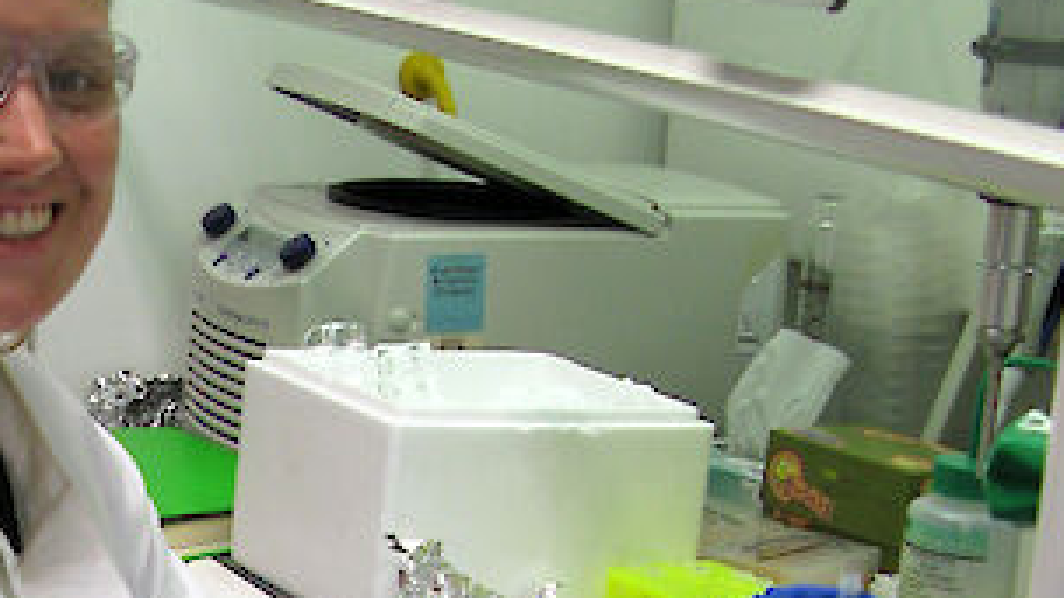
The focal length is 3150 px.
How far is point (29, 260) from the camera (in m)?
1.447
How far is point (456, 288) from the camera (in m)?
2.000
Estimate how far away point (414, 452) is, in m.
1.723
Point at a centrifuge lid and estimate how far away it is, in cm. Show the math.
Pixel: (460, 145)
Opposite edges: (271, 71), (666, 225)
Apparent size = sqrt((666 - 271)**2 + (225 - 71)**2) = 424 px
True size ~ 27.2 cm
Distance = focal length * true size / apparent size = 3150 * 27.2 / 424 = 202.1 cm
